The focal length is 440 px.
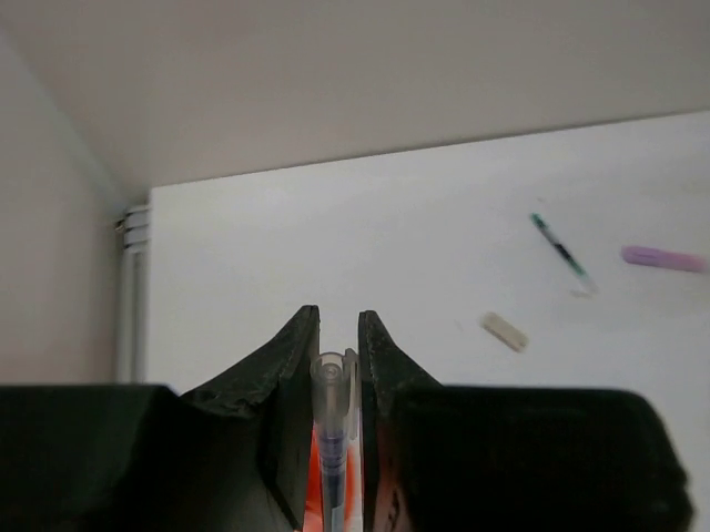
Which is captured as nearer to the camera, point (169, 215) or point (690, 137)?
point (169, 215)

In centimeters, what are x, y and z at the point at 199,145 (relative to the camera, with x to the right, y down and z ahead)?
(-22.0, -17.5, 61.2)

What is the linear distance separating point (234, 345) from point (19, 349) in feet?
0.684

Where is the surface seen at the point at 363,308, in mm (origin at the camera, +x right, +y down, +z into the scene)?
(10, 48, 543)

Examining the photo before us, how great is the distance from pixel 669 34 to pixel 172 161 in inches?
29.19

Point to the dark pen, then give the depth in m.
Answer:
[560, 249], 0.609 m

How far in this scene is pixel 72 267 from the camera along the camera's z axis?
1.510 feet

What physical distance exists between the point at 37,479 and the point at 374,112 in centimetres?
64.8

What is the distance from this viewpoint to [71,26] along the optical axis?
454 mm

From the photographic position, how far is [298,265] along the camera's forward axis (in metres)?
0.576

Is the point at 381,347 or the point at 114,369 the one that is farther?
the point at 114,369

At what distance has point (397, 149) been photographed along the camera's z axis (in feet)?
2.290

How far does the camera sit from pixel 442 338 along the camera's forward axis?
1.725ft

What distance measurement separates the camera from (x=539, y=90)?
0.659m

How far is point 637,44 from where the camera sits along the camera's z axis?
2.060ft

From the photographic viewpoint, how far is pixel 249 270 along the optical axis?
0.568m

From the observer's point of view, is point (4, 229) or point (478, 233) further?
point (478, 233)

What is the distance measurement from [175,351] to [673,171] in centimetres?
81.1

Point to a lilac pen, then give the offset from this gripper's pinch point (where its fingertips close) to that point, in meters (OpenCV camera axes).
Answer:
(662,258), offset (0.433, -0.032, 0.449)
